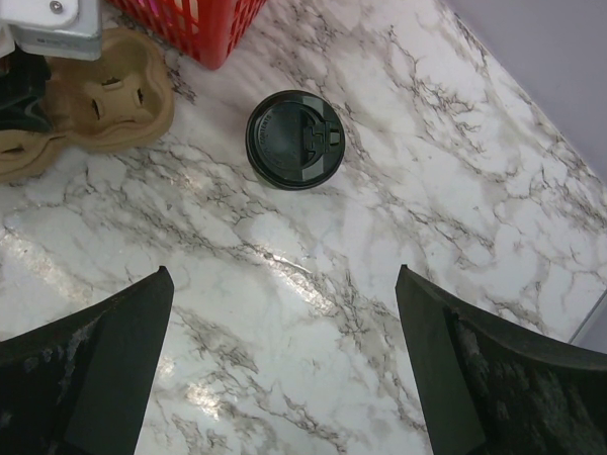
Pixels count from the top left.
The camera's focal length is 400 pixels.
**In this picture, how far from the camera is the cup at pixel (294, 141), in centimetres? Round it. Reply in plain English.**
The cup at pixel (294, 141) is at a depth of 35cm.

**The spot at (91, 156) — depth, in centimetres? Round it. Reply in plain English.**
From where the picture was taken, the spot at (91, 156) is about 42cm away.

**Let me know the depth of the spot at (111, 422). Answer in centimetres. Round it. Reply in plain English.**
The spot at (111, 422) is at a depth of 10cm.

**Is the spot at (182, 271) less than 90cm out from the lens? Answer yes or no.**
Yes

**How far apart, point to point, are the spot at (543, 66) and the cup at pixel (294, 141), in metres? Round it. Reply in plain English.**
Measured in 3D, the distance from the spot at (543, 66) to the cup at pixel (294, 141) is 0.36m.

